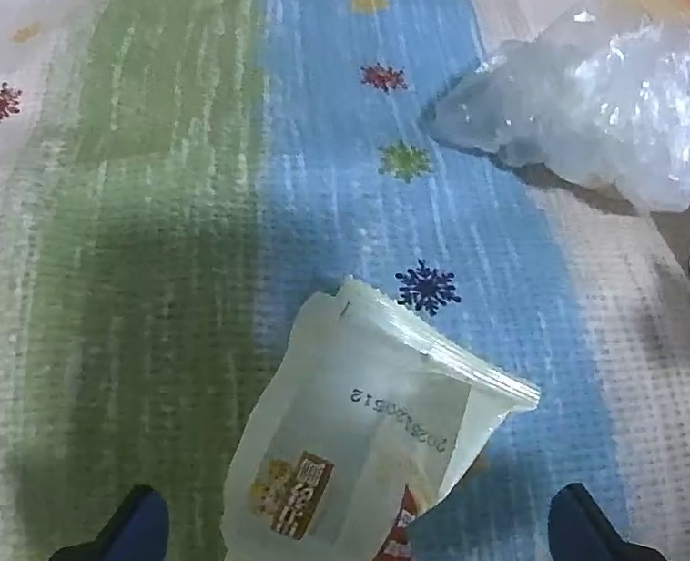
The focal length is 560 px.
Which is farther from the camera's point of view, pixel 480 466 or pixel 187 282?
pixel 187 282

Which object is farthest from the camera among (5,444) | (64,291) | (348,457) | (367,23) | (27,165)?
(367,23)

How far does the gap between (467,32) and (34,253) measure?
23.6cm

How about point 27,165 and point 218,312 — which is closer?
point 218,312

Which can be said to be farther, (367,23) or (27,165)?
(367,23)

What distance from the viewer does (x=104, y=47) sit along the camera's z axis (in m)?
0.25

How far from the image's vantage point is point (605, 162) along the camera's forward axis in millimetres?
194

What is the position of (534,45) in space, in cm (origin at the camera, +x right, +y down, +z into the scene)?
(7.3, -9.4, 19.7)

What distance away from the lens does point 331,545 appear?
11.4 cm

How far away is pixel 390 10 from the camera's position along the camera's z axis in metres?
0.28

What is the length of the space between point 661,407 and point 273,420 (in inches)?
5.81

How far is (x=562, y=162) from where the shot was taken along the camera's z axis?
8.00 inches

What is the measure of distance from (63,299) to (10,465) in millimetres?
62

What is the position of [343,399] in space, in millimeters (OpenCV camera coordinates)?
(0, 28, 129)

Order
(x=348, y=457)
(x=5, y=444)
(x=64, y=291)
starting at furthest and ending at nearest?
(x=64, y=291), (x=5, y=444), (x=348, y=457)

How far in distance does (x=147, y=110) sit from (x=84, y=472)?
15.5 centimetres

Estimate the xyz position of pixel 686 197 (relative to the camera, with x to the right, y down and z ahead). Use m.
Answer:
(0.133, -0.037, 0.190)

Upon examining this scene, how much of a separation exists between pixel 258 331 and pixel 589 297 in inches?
4.91

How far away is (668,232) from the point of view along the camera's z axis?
0.735ft

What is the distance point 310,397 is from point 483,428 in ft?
0.16

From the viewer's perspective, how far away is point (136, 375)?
0.17 metres

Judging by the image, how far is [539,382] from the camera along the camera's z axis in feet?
0.60

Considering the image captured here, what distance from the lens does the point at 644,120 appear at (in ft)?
0.59
